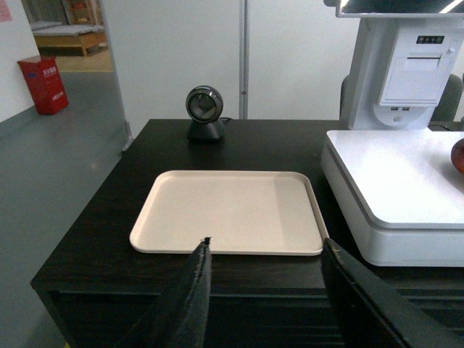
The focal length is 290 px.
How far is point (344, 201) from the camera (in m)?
0.467
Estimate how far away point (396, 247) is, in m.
0.369
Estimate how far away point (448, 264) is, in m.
0.381
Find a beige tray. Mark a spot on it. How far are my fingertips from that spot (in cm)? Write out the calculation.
Where the fingertips would meet: pixel (264, 246), depth ≈ 10.0 cm
Beige tray: pixel (258, 213), depth ≈ 50.2 cm
Forward = object depth - fingertip depth = 50.2 - 10.0 = 40.2 cm
Right of the fingertips ≈ 2.4 cm
Down from the fingertips ≈ 3.4 cm
Distance = sqrt(forward^2 + right^2 + down^2) = sqrt(40.2^2 + 2.4^2 + 3.4^2) = 40.4 cm
